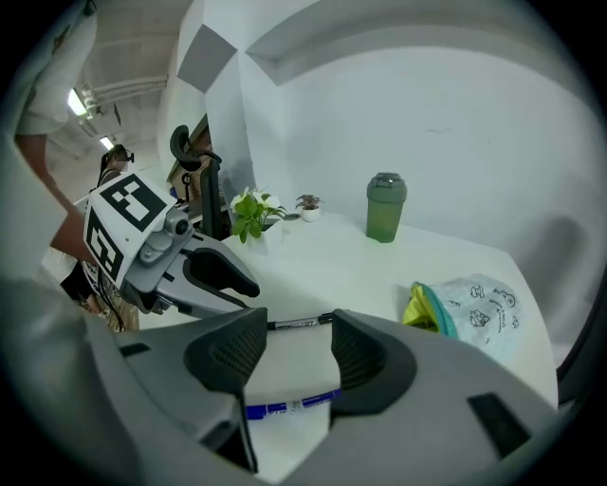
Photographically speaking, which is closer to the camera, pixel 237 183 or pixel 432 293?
pixel 432 293

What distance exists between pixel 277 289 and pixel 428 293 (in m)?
0.219

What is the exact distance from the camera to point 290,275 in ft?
0.850

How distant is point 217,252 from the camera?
0.531 ft

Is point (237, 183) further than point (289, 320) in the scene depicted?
Yes

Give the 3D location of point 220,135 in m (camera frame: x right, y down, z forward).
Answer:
(-0.416, -0.525, 0.566)

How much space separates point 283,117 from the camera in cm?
52.3

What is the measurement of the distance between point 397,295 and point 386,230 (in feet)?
0.521

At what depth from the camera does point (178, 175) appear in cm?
216.8

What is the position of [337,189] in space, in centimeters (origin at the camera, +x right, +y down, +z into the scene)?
(13.6, -20.3, 55.0)

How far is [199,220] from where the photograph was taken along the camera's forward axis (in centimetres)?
94.8

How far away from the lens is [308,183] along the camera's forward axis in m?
0.620

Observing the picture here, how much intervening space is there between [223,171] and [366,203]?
742 mm

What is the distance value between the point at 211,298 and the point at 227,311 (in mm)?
20

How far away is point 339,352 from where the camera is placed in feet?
0.252

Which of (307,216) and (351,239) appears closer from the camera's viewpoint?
(351,239)

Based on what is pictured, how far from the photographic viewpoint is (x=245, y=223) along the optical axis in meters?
0.243
